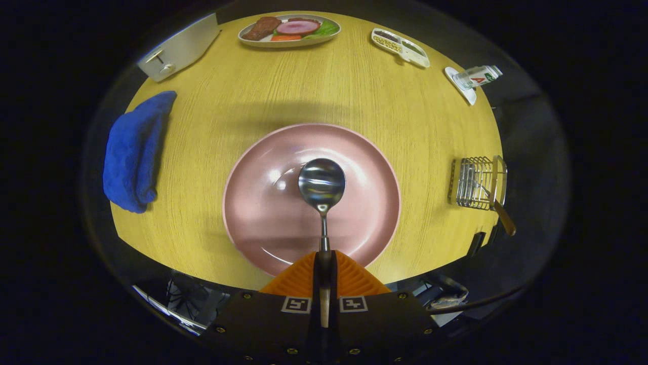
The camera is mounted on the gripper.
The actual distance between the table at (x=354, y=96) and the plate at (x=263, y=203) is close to 20.3 centimetres.
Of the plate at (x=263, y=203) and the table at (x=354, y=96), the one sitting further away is the table.
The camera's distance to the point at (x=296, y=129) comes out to 15.9 centimetres.
